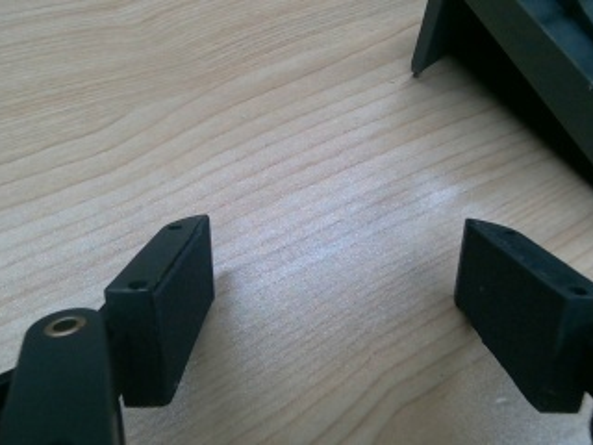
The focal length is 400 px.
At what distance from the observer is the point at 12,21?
0.527 feet

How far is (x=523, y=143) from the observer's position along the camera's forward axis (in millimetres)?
133

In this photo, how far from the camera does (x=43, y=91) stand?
14.1 centimetres

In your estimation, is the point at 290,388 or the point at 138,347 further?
the point at 290,388

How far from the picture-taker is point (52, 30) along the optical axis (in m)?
0.158

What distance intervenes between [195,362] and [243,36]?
0.407 feet

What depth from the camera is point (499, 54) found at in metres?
0.153

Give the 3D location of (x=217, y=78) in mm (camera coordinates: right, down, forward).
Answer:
(-29, -53, 146)

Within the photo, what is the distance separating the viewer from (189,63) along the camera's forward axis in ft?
0.491

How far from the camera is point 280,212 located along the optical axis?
119 millimetres

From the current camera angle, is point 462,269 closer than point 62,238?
Yes

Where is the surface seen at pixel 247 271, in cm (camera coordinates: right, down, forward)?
(-1.3, 1.3, 10.9)

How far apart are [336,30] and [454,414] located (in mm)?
141

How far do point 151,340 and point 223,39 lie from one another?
12.9 cm

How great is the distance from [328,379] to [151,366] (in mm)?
46

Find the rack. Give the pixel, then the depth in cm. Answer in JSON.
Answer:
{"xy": [571, 119], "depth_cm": 11.2}

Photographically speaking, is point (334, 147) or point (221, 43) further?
point (221, 43)

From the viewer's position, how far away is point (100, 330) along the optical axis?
60mm
